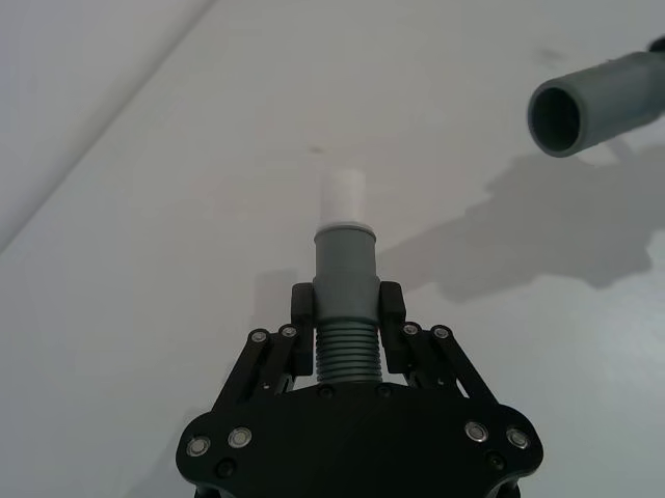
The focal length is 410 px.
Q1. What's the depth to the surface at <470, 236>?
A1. 23.6 cm

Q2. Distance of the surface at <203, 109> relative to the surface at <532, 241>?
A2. 26.0 cm

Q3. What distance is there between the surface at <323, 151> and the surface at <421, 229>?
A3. 9.1 cm

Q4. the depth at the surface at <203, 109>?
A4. 32.6 cm

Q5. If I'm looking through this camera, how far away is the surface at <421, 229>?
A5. 24.3 cm

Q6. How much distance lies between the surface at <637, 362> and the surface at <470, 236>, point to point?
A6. 9.9 cm

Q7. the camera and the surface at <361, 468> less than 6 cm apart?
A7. no

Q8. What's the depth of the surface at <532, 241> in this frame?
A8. 22.8 cm

